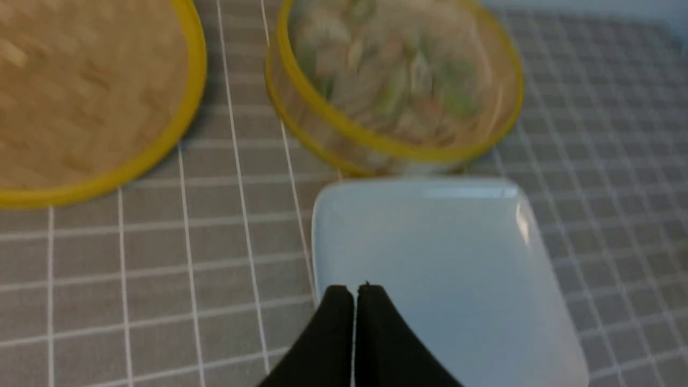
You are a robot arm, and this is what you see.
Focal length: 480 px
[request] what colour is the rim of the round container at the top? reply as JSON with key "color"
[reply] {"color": "yellow"}
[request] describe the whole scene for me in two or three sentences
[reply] A pale, empty square plate with rounded corners sits on a grey surface with a light grid pattern, with the dark gripper at the bottom edge of the view. Behind it is a round yellow-rimmed container holding some blurry green and pale items. Another round tan object with a yellow rim is partly visible at the upper left.
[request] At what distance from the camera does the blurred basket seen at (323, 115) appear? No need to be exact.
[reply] 41 centimetres.
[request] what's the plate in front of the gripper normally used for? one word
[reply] Serving
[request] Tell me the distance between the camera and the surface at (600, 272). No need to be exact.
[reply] 52 centimetres.
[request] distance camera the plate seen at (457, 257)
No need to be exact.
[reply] 46 centimetres.
